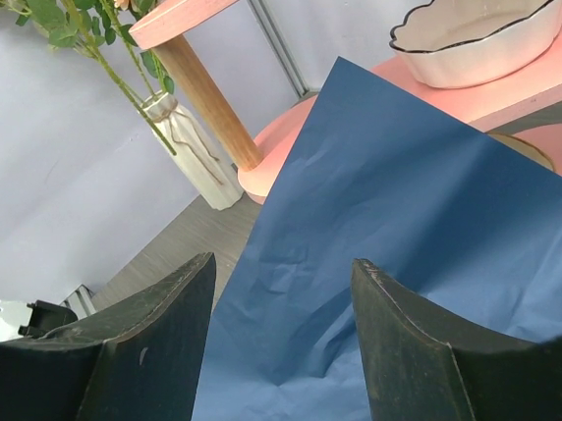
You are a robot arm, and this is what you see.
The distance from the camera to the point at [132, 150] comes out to 83.5 cm.
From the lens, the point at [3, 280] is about 74.6 cm away.
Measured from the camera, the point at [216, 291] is 59.9 cm away.
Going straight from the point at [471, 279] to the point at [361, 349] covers 28.3 cm.
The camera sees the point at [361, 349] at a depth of 12.9 cm.
